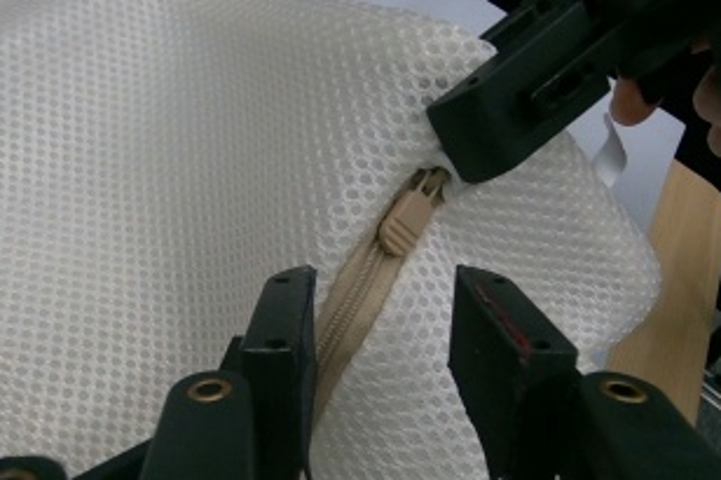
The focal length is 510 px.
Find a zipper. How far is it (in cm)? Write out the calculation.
Location: (354, 307)
Edge pixels: (337, 273), (384, 300)
Apparent size = sqrt((384 - 337)**2 + (300 - 273)**2) = 54 px
Physical size ~ 1.4 cm
Depth = focal length * physical size / apparent size = 510 * 1.4 / 54 = 13.2 cm
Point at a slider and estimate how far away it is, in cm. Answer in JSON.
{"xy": [406, 211], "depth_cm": 13.4}
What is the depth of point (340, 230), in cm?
13.6
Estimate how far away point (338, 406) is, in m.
0.134
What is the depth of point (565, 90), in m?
0.108
